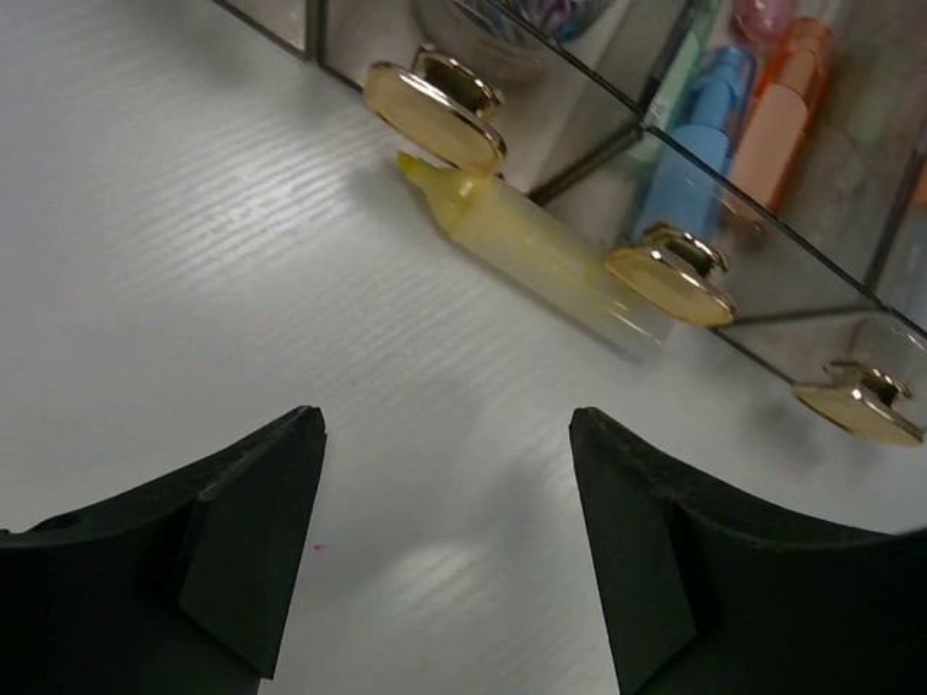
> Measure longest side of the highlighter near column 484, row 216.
3.9 inches
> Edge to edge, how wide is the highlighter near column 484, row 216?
0.8 inches
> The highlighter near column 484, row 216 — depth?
6.4 inches
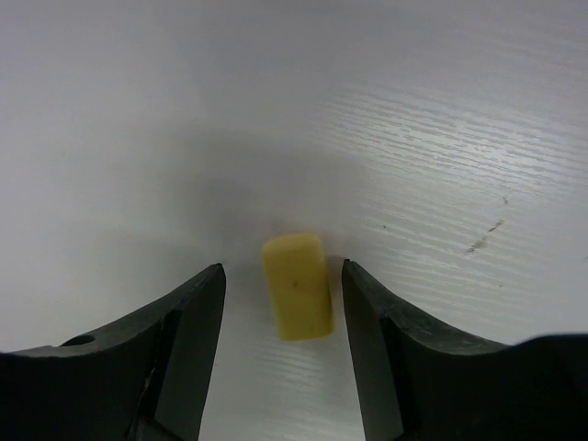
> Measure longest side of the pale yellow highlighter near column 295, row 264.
1.6 inches
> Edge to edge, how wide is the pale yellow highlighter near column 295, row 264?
0.9 inches
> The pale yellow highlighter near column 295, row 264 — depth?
5.5 inches
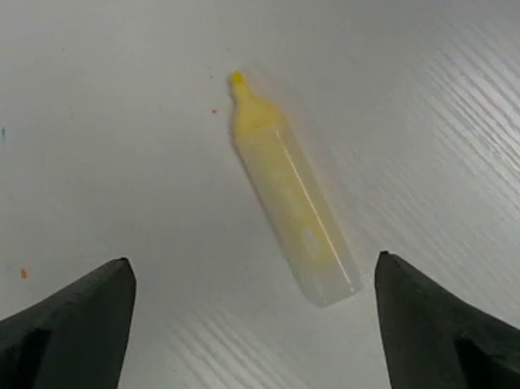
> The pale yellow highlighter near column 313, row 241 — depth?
9.2 inches
